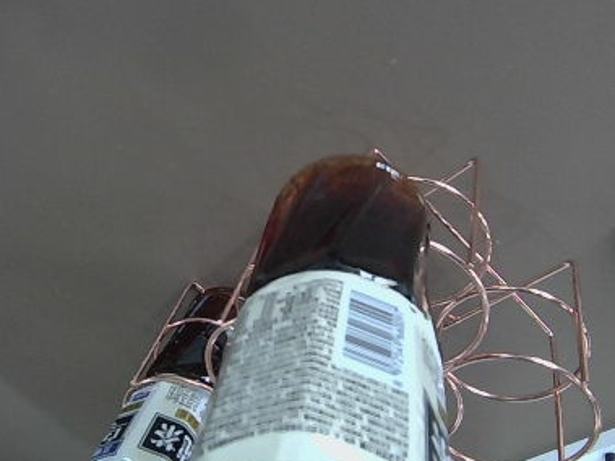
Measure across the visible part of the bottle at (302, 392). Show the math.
True span ≈ 5.9 cm
Endpoints: (214, 398), (442, 385)
Span in the image = √((442 − 214)² + (398 − 385)²) = 228 px
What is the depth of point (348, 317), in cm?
19.9
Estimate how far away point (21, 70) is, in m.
0.47
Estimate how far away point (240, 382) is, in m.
0.19
